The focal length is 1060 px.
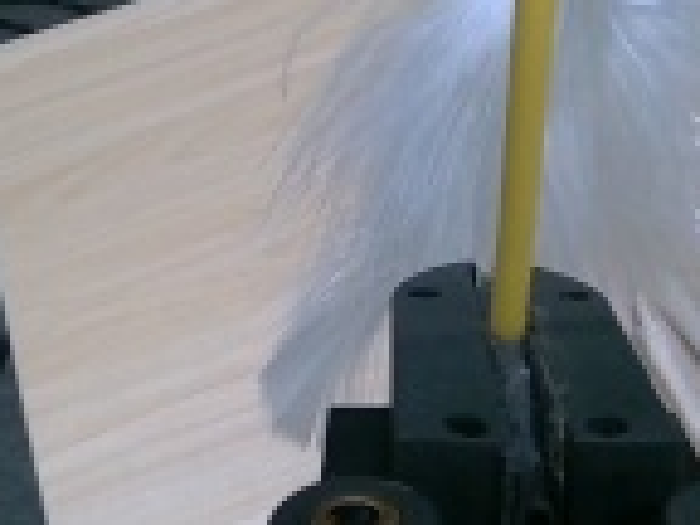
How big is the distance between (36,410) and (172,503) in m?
0.068

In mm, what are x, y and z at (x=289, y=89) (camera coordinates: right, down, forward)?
(-27, -77, 479)

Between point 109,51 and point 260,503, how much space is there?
0.255m

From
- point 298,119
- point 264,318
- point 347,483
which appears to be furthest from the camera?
point 298,119

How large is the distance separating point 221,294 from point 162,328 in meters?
0.026

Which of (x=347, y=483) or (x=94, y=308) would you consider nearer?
(x=347, y=483)

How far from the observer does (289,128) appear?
0.463 m

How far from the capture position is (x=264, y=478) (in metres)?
0.361

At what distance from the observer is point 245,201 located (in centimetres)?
44.1

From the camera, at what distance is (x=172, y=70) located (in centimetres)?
49.8

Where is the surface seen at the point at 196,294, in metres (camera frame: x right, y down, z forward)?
(-0.059, 0.013, 0.415)

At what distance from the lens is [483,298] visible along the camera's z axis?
0.116m

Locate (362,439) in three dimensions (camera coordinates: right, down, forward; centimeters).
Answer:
(0.1, 1.6, 9.3)

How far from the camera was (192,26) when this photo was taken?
516 mm

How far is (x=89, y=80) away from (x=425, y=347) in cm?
43.4

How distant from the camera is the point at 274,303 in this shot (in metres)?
0.406

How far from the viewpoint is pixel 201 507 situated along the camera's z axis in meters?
0.358

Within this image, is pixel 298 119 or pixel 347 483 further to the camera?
pixel 298 119

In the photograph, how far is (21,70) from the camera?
1.679ft

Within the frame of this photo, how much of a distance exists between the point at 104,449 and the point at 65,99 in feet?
0.619

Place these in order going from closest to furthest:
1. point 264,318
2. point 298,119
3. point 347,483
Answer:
point 347,483, point 264,318, point 298,119

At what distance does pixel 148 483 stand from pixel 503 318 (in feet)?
0.922
